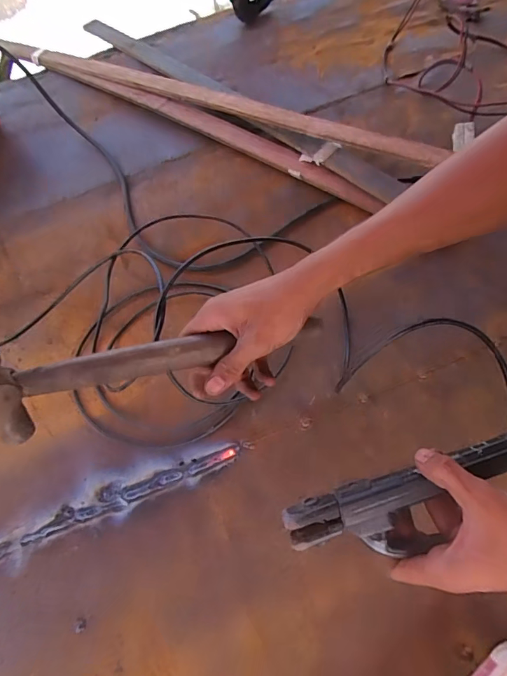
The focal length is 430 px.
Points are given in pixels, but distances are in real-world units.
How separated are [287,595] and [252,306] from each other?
27.0cm

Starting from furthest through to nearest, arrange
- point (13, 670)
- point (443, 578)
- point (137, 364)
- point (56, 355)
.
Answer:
point (56, 355) → point (13, 670) → point (137, 364) → point (443, 578)

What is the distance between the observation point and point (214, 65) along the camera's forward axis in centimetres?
70.9

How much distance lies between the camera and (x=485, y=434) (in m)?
0.444

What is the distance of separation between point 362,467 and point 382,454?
25mm

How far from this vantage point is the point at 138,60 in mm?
727

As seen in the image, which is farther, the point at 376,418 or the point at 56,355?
the point at 56,355

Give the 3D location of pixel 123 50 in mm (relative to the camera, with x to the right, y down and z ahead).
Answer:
(-223, -500, 738)

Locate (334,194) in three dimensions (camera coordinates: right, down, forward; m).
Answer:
(0.109, -0.191, 0.558)

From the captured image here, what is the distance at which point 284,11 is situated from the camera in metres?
0.744

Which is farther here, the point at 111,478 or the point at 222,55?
the point at 222,55

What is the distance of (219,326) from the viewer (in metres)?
0.378

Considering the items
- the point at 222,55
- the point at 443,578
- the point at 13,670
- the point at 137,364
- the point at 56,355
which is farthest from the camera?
the point at 222,55

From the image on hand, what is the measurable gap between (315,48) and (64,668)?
0.880 metres

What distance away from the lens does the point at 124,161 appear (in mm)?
655

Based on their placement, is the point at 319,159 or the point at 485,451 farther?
the point at 319,159

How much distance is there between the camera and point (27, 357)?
54.5cm

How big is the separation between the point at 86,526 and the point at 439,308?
0.456 meters

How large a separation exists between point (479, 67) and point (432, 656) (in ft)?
2.494

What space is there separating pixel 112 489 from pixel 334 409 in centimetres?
24.7

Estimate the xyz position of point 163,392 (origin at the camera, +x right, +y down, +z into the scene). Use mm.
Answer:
(-98, 59, 490)

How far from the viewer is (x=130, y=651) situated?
417 millimetres

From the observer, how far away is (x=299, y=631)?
0.399 m
